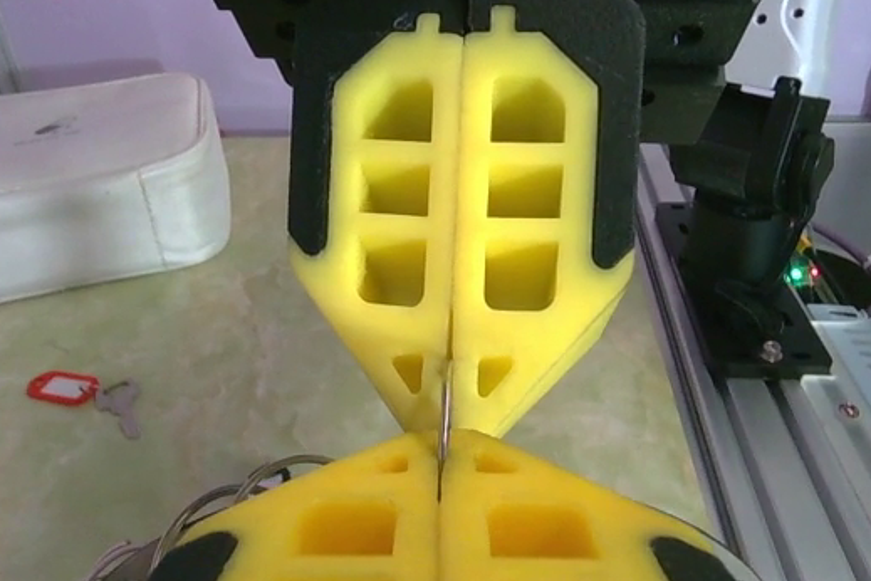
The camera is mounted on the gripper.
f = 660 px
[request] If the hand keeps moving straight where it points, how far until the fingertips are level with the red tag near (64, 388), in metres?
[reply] 0.231 metres
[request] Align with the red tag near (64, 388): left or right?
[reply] Left
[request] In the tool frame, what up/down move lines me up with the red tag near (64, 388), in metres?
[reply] 0.219 metres down
